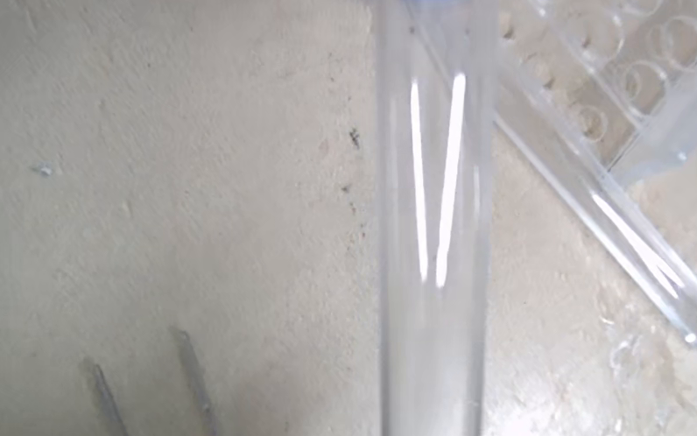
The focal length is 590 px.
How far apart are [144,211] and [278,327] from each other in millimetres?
43

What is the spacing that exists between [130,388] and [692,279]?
6.57 inches

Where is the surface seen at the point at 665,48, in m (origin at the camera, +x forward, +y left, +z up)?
(0.187, -0.107, 0.054)

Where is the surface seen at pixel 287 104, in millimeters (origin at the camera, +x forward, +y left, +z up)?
(167, 15, 28)

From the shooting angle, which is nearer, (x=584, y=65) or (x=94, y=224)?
(x=94, y=224)

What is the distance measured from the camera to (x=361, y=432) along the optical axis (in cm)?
15.6

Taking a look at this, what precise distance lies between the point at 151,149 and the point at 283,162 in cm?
3.2

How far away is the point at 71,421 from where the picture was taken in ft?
0.486

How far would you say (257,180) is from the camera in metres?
0.162

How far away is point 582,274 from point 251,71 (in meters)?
0.110

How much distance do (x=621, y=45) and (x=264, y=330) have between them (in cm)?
14.0

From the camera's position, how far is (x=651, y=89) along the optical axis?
184 millimetres

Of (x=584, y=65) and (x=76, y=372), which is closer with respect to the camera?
(x=76, y=372)

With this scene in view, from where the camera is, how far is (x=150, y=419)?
0.150m

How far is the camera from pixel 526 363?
0.165 metres

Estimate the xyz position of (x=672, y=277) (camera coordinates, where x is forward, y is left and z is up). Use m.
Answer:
(0.176, -0.105, -0.018)

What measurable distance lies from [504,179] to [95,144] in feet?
0.358

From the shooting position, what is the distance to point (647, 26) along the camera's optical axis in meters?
0.188

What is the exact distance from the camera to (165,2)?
0.166m

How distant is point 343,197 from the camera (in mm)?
165
